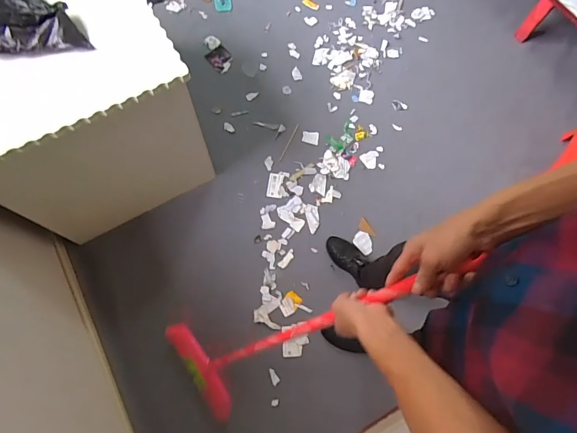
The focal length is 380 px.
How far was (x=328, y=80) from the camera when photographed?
5.531 feet

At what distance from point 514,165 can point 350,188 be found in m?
0.693

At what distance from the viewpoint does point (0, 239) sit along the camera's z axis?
42.90 inches

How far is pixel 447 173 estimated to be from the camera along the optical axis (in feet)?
5.168

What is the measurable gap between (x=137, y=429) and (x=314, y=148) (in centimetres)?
114.8

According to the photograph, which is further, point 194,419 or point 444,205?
point 444,205

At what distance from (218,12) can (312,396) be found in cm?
172.7

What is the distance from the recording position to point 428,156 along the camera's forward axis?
158.4 cm

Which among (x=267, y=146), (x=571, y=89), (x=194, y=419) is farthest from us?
(x=571, y=89)

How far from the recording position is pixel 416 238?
481mm

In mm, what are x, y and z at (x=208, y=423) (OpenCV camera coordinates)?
(-249, 646, 1180)

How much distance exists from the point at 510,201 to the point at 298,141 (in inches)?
47.43

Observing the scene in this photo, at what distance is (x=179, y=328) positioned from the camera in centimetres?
124.5

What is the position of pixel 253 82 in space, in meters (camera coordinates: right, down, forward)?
(-0.151, -0.584, 1.652)

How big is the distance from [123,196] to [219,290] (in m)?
0.467

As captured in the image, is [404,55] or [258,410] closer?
[258,410]

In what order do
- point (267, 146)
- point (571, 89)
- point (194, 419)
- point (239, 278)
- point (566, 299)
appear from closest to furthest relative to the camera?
point (566, 299), point (194, 419), point (239, 278), point (267, 146), point (571, 89)

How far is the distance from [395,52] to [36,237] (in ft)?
5.316

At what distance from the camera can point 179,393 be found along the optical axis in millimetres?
1188

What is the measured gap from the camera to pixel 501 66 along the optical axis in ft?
5.650

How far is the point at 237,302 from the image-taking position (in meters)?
1.341

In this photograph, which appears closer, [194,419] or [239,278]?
[194,419]

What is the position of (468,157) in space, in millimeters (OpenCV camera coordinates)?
(785, -257, 1652)
